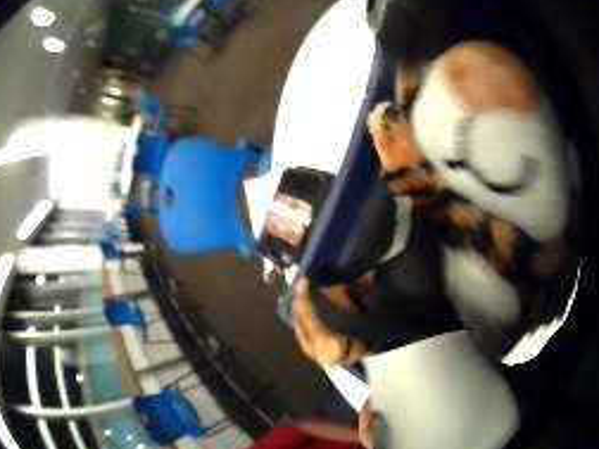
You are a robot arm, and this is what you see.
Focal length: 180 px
Weighing the spot at 167,226 against the spot at 120,319 for camera distance, the nearer is the spot at 167,226.
The camera is separated from the spot at 117,319 by 1.082m.
The estimated depth of the spot at 186,222 from the camera is 0.573m.
